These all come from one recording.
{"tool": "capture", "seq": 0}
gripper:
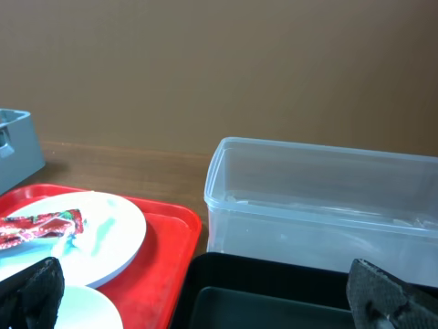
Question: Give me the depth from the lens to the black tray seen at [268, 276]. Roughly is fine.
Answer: Approximately 0.31 meters.

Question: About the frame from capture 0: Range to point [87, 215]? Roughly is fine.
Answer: 0.40 meters from the camera.

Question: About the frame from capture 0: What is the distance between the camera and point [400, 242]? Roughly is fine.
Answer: It's roughly 0.27 meters from the lens.

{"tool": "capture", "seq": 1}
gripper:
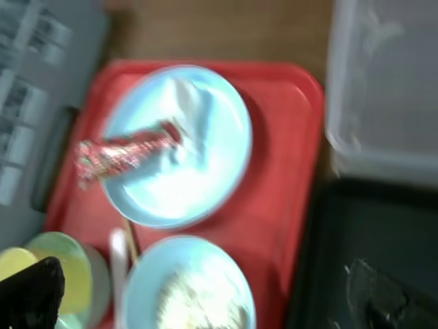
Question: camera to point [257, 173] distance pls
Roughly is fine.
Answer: The camera is 0.30 meters from point [257, 173].

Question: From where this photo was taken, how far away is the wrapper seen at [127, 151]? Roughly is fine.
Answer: Approximately 0.32 meters.

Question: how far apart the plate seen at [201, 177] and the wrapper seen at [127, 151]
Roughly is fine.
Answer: Somewhere around 0.09 meters.

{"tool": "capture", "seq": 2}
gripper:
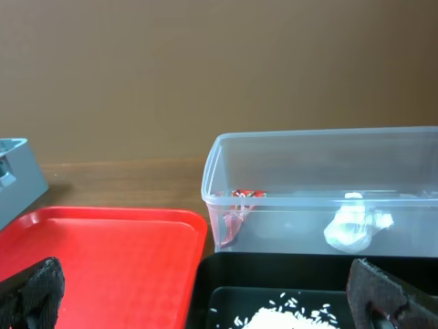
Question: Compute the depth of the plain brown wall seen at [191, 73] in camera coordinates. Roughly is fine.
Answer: It's roughly 0.57 meters from the lens.

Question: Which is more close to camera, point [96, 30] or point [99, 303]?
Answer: Point [99, 303] is nearer the lens.

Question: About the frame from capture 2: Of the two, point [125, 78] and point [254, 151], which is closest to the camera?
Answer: Point [254, 151] is closer to the camera.

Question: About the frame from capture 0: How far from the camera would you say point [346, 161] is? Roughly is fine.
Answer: Somewhere near 0.43 meters.

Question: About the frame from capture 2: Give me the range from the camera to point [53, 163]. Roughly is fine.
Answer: 0.66 meters, roughly.

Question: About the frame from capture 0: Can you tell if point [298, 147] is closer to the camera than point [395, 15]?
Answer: yes

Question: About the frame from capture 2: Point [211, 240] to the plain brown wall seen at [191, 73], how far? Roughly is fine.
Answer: Approximately 0.33 meters.

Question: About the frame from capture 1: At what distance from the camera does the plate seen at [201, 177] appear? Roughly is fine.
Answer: About 0.32 meters from the camera.

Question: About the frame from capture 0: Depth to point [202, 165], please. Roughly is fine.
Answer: Somewhere near 0.59 meters.

